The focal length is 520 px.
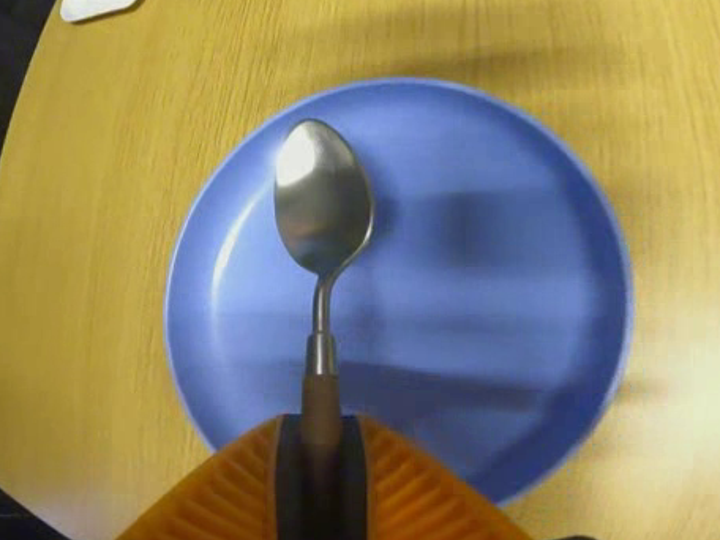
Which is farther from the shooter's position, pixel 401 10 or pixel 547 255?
pixel 401 10

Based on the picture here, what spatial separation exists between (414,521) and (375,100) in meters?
0.183

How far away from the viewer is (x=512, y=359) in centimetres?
18.6

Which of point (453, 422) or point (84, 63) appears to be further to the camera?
point (84, 63)

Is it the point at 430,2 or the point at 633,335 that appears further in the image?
the point at 430,2

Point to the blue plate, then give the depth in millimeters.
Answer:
(504, 267), 193 millimeters

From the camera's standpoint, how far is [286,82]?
0.261 metres

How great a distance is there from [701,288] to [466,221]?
0.328 ft

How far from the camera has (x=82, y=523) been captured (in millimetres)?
278

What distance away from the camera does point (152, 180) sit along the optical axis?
292 millimetres

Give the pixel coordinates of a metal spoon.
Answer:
[324,213]

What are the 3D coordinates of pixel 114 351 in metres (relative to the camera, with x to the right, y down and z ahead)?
(-0.146, 0.059, 0.284)

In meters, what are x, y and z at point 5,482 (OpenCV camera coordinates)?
(-0.292, 0.217, 0.327)

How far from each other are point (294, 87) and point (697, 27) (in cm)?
20.9

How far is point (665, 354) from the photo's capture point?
16.9 centimetres

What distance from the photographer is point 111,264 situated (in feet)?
0.971

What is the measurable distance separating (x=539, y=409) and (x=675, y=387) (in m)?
0.054

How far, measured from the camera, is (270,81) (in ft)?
0.870

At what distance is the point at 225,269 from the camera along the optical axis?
237 mm
